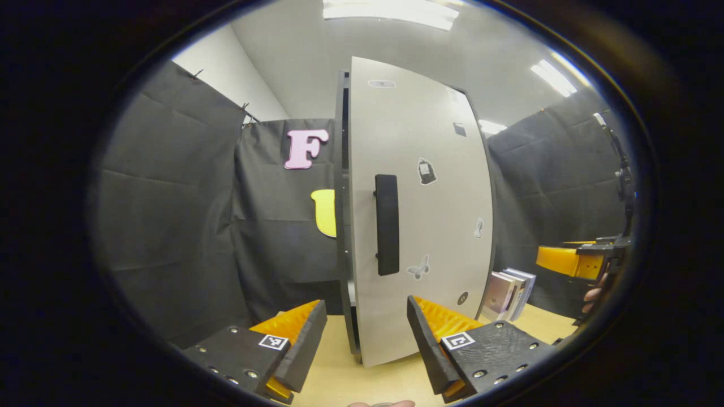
depth from camera for the point at (300, 256)
I need it in cm. 99.0
Given the point at (253, 156) and the point at (217, 224), return the one farther from the camera. point at (253, 156)
In three-dimensional space, how far apart are the point at (246, 179) and the point at (274, 262) in cm? 64.3
Quick one: depth of the point at (294, 177) in cm? 114.0
Tell me how far into the scene the point at (314, 197) sits, measured from the camera. I need it in cm. 112.3
